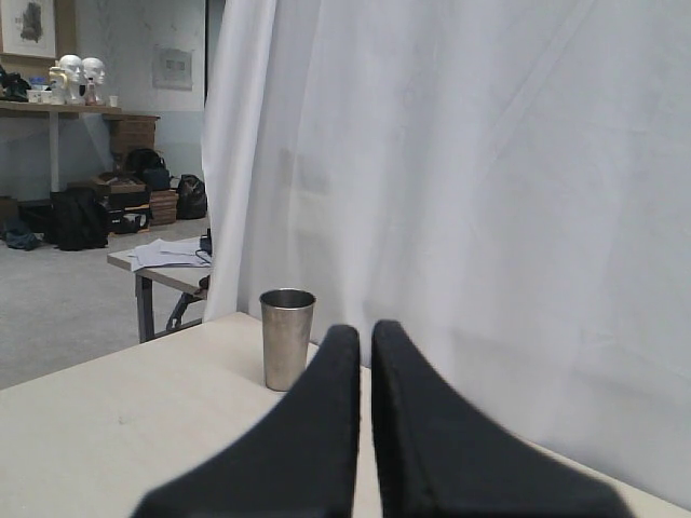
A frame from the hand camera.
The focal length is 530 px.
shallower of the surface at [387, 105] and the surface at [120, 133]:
The surface at [387, 105].
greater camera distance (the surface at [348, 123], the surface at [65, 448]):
The surface at [348, 123].
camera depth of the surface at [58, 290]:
121 inches.
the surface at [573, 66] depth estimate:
27 inches.
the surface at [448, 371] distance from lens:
33 inches.
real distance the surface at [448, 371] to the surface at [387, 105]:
17 inches.
